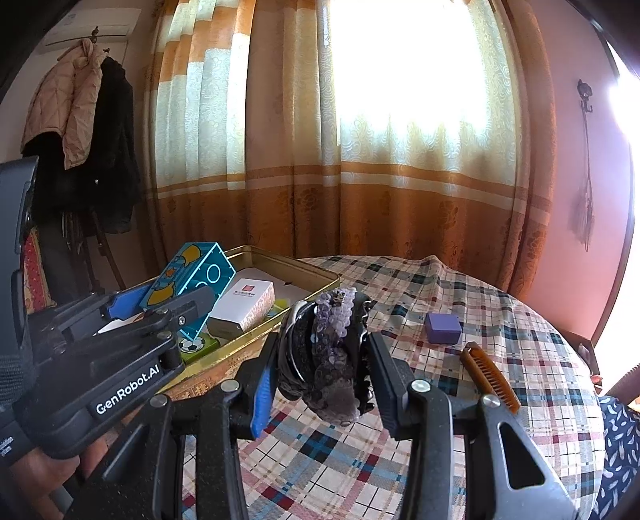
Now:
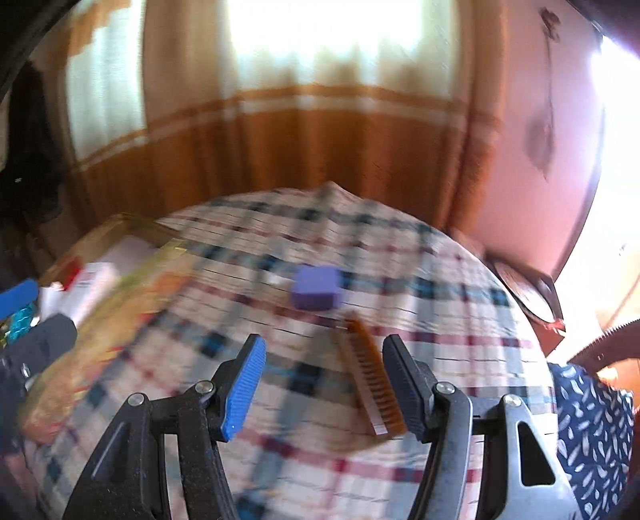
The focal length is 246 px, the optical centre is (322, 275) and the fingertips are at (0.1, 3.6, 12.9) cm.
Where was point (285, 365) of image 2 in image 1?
[433, 377]
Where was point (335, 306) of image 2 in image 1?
[458, 341]
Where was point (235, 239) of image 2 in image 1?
[364, 290]
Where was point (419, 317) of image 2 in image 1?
[509, 350]
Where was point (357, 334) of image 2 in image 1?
[478, 356]
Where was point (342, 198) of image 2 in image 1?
[442, 269]
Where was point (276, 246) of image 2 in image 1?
[400, 299]
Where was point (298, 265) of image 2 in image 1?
[421, 314]
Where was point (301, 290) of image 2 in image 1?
[436, 328]
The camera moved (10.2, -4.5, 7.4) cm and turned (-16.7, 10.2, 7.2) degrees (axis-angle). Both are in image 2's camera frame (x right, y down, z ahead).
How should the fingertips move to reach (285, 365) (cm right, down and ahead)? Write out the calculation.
Same point in image 1: (433, 377)
Lens distortion: too large to triangulate
Estimated depth ~ 17.1 cm
Right of the camera ~ -2.7 cm
Down from the camera ~ 6.6 cm
Offset = (right, down, depth) - fingertips = (-2.7, 6.6, 17.1) - (0.1, 3.6, 12.9) = (-2.8, 3.0, 4.2) cm
Between the fingers? no
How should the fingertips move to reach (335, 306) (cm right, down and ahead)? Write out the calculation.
Same point in image 1: (458, 341)
Lens distortion: too large to triangulate
Estimated depth ~ 20.8 cm
Right of the camera = (x - centre x) * depth / focal length = (335 - 322) * 20.8 / 246 = 1.1 cm
Down from the camera = (y - centre y) * depth / focal length = (306 - 275) * 20.8 / 246 = 2.6 cm
Offset = (right, down, depth) - fingertips = (1.1, 2.6, 20.8) - (0.1, 3.6, 12.9) = (1.0, -1.0, 7.9) cm
Between the fingers? no
